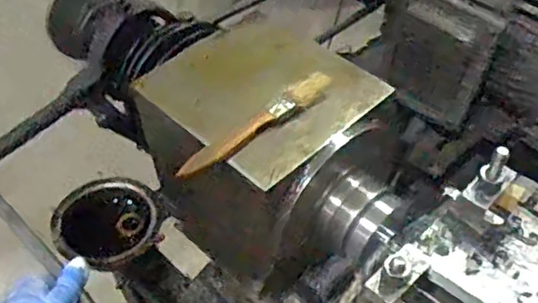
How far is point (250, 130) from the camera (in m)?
0.445
